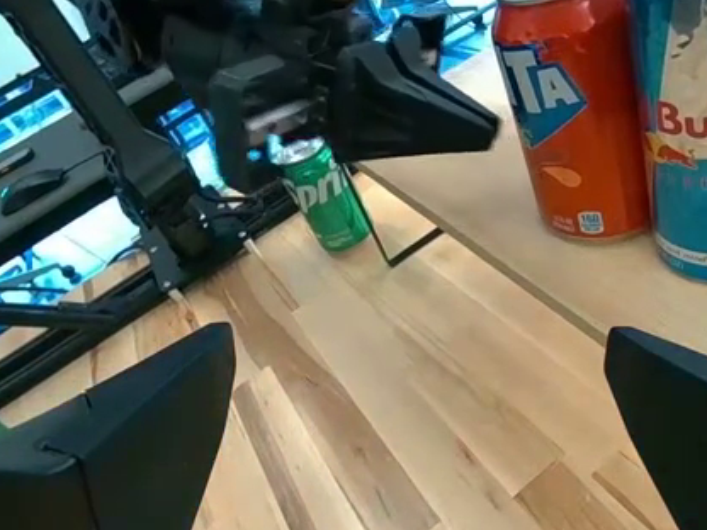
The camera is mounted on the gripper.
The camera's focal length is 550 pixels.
> Work out which of the point at (379, 165) and the point at (191, 439) is closer to the camera.
the point at (191, 439)
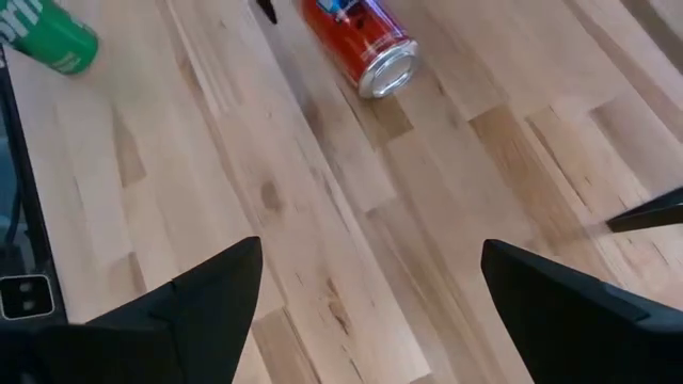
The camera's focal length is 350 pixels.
> Work out which of the point at (505, 249) and the point at (355, 303) is closer to the camera.
the point at (505, 249)
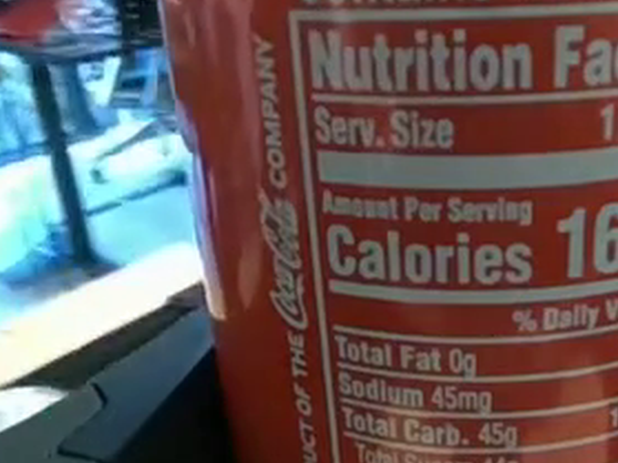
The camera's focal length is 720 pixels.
> Work out which of the point at (12, 353) and the point at (202, 105) is closer to the camera.
the point at (202, 105)
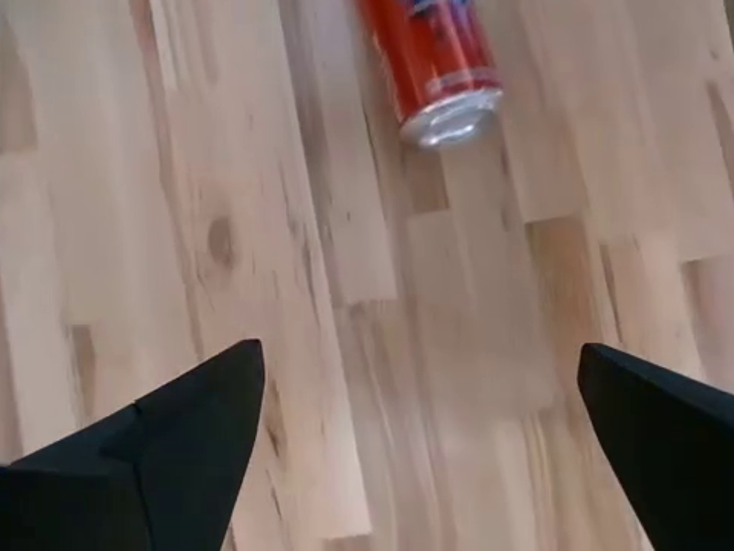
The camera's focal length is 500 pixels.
> Work out which of the point at (643, 418) and the point at (175, 285) is closer to the camera.
the point at (643, 418)
